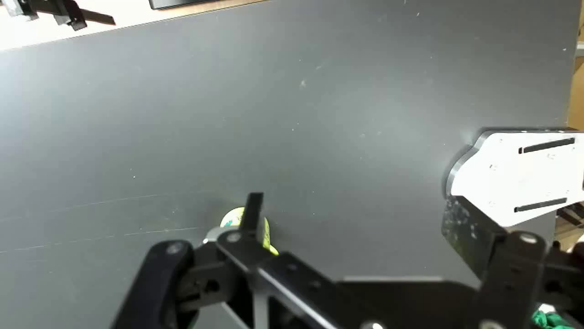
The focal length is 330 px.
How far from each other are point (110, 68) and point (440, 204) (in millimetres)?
584

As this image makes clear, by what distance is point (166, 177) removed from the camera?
1.789ft

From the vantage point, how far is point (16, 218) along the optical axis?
1.800 ft

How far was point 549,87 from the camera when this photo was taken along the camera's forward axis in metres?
0.546

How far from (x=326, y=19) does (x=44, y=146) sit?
1.530ft

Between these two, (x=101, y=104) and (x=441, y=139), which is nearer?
(x=101, y=104)

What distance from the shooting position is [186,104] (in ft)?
1.665

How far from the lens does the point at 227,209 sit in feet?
1.882

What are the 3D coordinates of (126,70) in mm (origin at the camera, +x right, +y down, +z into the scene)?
(-241, -139, 484)

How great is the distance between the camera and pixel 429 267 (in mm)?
655

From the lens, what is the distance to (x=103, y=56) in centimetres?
47.5

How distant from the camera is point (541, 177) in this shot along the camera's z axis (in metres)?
0.582

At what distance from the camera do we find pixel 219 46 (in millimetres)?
483

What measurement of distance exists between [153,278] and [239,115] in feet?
1.450

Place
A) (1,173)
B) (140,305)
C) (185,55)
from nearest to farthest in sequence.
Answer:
1. (140,305)
2. (185,55)
3. (1,173)

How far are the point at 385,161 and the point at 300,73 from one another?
0.672 ft

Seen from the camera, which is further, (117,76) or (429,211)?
(429,211)

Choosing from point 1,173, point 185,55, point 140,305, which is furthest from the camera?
point 1,173

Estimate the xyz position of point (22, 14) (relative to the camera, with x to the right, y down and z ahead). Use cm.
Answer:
(-34.9, -19.6, 43.2)

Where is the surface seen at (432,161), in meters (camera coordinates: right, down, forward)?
(0.238, -0.009, 0.574)

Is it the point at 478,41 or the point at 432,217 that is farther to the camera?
the point at 432,217

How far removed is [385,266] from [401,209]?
123 mm

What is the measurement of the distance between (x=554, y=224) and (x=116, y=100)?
2.642 feet
